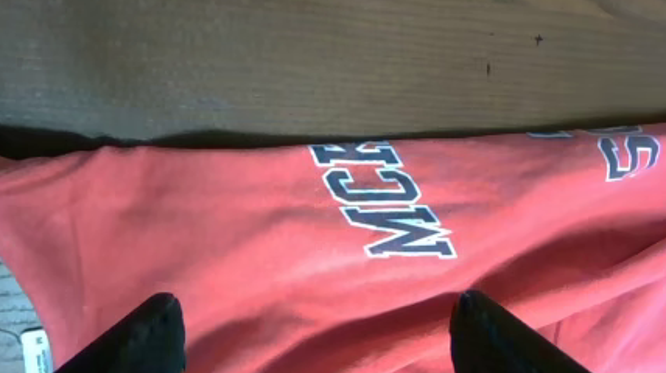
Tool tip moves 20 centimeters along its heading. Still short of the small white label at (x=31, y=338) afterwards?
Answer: No
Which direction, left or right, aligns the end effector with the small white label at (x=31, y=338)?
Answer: Left, as far as I can tell.
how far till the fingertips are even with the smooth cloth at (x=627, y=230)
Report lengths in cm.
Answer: Estimated 18.6 centimeters.
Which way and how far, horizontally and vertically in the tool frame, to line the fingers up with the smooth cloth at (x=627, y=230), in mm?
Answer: Move the gripper 194 millimeters right and 117 millimeters down.
